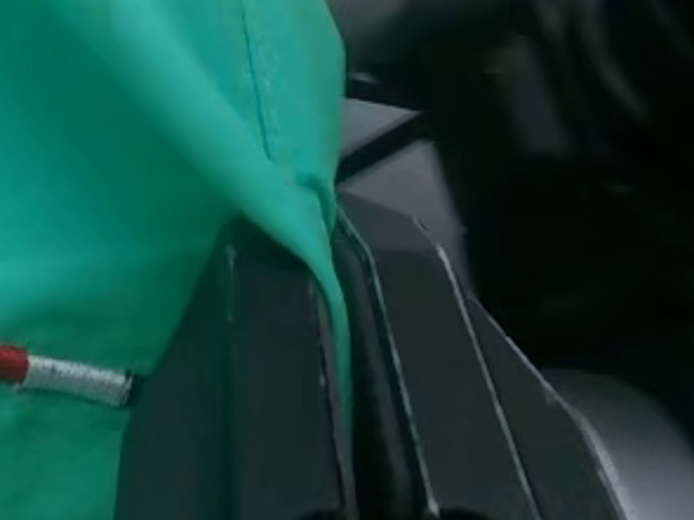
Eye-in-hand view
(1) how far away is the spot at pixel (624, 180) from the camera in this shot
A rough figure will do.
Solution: The distance from the camera to the spot at pixel (624, 180) is 31cm.
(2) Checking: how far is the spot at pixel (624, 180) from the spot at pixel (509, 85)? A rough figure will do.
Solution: The distance separating the spot at pixel (624, 180) and the spot at pixel (509, 85) is roughly 5cm.
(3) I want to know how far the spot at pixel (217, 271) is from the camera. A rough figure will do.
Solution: The spot at pixel (217, 271) is at a depth of 8cm.
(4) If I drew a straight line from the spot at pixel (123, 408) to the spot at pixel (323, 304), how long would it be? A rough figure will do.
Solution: Straight-line distance, the spot at pixel (123, 408) to the spot at pixel (323, 304): 3cm.
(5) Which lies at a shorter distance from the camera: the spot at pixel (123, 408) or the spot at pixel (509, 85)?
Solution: In the comparison between the spot at pixel (123, 408) and the spot at pixel (509, 85), the closer to the camera is the spot at pixel (123, 408).
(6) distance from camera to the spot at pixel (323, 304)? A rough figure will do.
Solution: The spot at pixel (323, 304) has a depth from the camera of 8cm.
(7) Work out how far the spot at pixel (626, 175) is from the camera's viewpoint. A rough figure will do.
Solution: Looking through the camera, the spot at pixel (626, 175) is about 31cm away.
